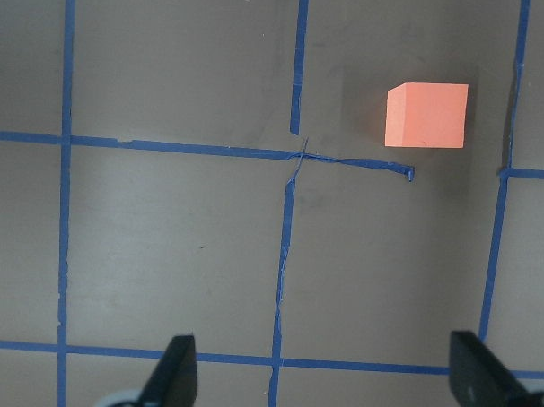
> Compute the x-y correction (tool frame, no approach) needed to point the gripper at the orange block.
right by 11.5 cm, up by 11.0 cm
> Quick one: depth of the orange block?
39.4 cm
